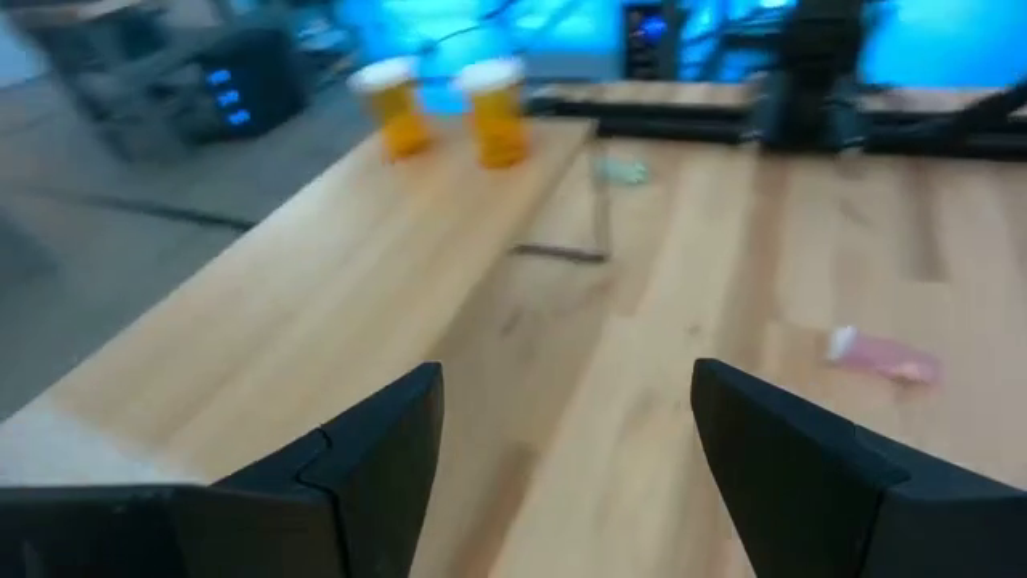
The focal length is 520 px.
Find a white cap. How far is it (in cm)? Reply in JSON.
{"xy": [490, 74], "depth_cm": 36.5}
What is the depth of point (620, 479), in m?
0.354
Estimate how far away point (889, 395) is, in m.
0.370
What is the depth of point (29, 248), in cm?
238.3
